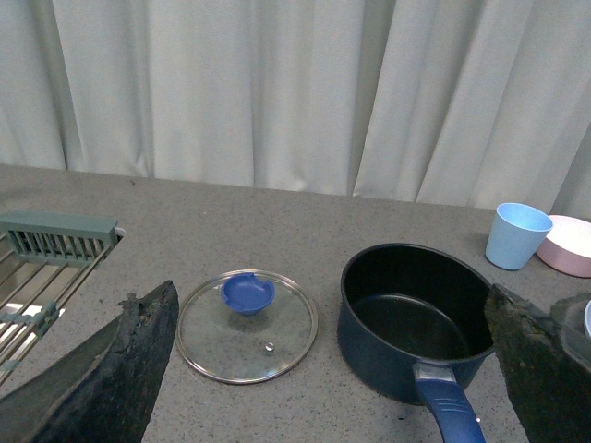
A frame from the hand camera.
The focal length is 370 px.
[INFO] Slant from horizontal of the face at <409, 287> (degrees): 89
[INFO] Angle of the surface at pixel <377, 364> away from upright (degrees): 6
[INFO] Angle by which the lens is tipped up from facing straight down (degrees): 58
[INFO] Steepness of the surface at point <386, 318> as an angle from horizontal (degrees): 2
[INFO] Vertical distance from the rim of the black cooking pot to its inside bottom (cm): 8
